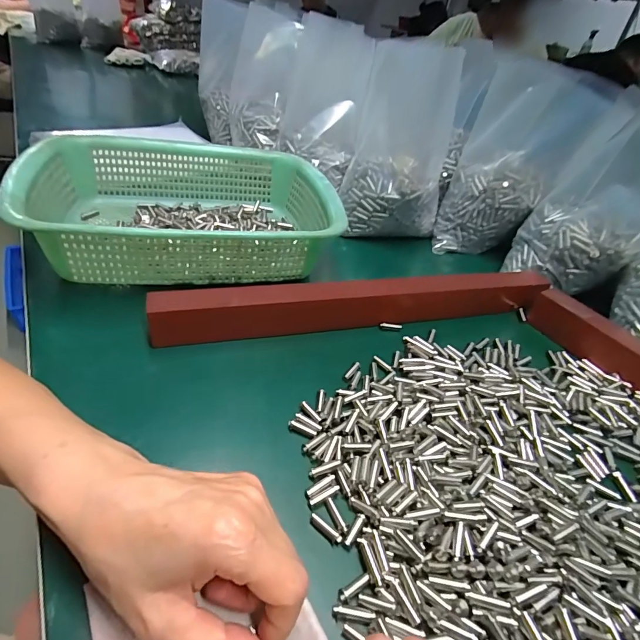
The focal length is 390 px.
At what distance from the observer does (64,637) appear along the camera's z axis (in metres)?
0.175

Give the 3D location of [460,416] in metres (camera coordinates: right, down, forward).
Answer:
(0.105, 0.072, 0.296)

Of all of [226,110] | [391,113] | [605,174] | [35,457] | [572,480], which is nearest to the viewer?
[35,457]

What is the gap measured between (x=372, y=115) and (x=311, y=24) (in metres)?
0.154

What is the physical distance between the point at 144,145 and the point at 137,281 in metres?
0.202

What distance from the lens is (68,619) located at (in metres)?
0.180

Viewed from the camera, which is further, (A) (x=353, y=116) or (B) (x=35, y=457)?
(A) (x=353, y=116)

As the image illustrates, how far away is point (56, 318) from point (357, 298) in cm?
25.8

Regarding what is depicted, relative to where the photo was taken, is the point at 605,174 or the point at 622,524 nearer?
the point at 622,524

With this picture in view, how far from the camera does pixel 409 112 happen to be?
485 mm

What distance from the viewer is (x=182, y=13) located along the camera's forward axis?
119.7cm

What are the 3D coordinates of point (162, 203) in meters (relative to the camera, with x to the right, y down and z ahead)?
(-0.196, -0.146, 0.493)

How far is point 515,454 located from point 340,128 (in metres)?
0.486

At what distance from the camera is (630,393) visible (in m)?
0.337

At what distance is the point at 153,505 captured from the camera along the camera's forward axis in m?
0.170

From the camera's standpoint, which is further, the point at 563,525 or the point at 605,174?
the point at 605,174

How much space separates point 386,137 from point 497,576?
0.487m

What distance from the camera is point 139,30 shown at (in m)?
1.223

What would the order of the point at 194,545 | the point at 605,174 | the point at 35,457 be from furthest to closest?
the point at 605,174 → the point at 35,457 → the point at 194,545

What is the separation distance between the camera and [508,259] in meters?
0.485

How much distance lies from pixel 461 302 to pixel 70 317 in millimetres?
364

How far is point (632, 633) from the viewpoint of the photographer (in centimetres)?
19.8

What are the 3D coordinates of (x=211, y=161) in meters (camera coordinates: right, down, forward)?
(-0.137, -0.199, 0.495)
